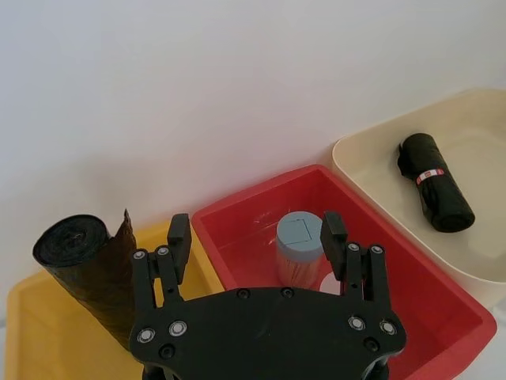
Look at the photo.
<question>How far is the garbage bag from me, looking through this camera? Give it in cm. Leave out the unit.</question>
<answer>40.9</answer>
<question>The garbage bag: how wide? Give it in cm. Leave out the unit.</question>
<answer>4.7</answer>
